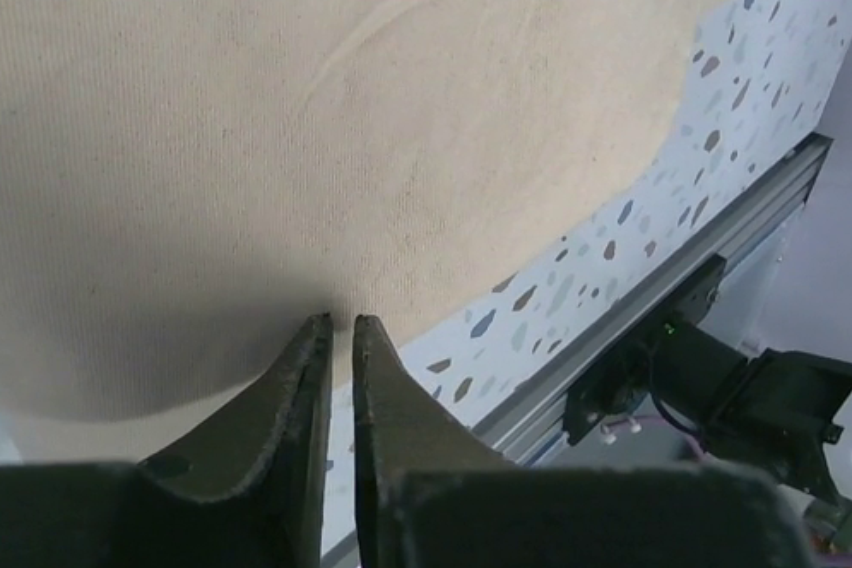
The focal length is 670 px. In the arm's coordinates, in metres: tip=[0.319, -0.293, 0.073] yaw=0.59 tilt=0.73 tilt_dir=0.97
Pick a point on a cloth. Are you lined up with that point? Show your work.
Cloth: at (194, 74)
Spot straight below the gripper: (323, 303)
Offset right in the image ~ -0.018 m
Offset up in the image ~ 0.056 m
Image right, in the arm's axes = (cos(yaw), sin(yaw)) = (cos(0.59), sin(0.59)) = (0.831, 0.556)
Image up, in the arm's axes = (-sin(yaw), cos(yaw)) = (-0.556, 0.831)
Move = offset right * image right + offset up * image up = -0.018 * (0.831, 0.556) + 0.056 * (-0.556, 0.831) = (-0.046, 0.037) m
Target = tip + move = (0.319, -0.293) + (-0.046, 0.037) = (0.273, -0.256) m
Length of the move = sqrt((-0.046)**2 + 0.037**2) = 0.059 m
Lined up (within 0.02 m)? 0.059 >= 0.02, so no
